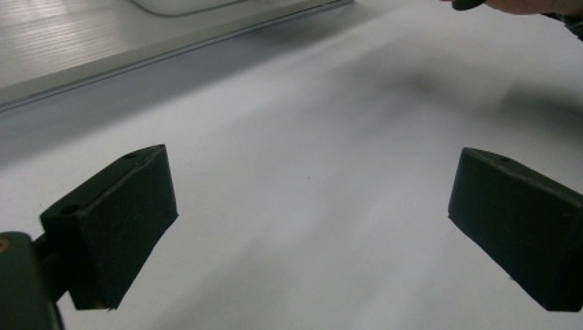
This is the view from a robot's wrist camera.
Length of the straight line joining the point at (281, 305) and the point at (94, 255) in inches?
Approximately 3.4 inches
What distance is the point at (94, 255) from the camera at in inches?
Approximately 2.4 inches
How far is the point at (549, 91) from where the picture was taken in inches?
Approximately 11.4 inches
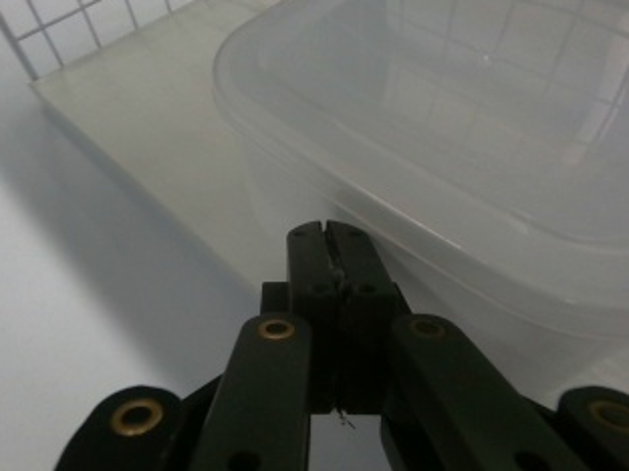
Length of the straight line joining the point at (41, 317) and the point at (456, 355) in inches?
Approximately 6.2 inches
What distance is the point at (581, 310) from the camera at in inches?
Approximately 2.9 inches
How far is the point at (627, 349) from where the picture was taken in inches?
Approximately 5.1 inches
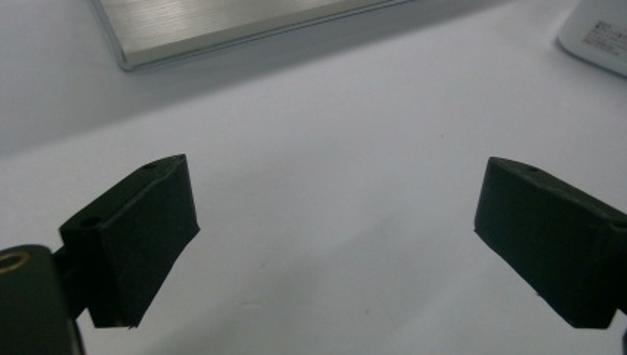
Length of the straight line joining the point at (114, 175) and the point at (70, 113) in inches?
Approximately 2.3 inches
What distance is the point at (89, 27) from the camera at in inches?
Approximately 9.5 inches
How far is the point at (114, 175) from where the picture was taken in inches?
Approximately 6.6 inches
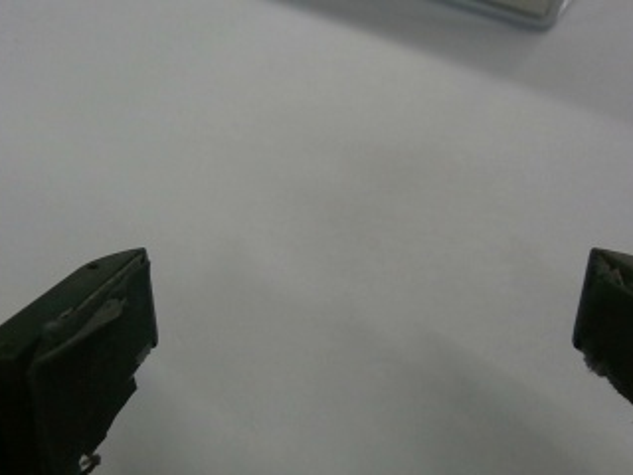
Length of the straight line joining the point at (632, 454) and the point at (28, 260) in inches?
Approximately 8.4 inches
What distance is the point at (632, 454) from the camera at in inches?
Approximately 4.5 inches
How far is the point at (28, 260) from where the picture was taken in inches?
Approximately 6.7 inches
